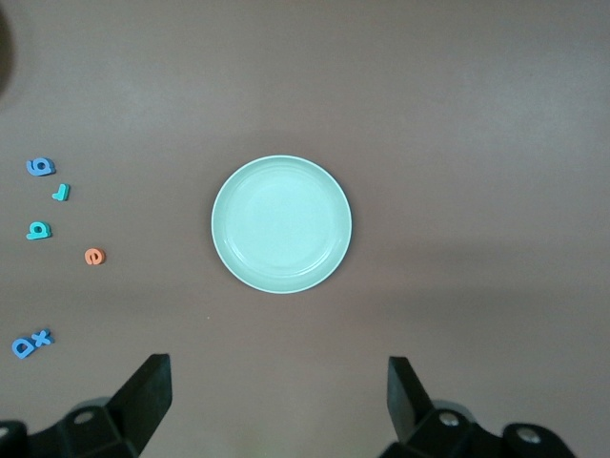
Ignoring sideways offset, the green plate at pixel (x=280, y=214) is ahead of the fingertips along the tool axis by 385 mm.
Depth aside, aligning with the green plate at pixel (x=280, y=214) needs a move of 25 mm left and 39 mm up.
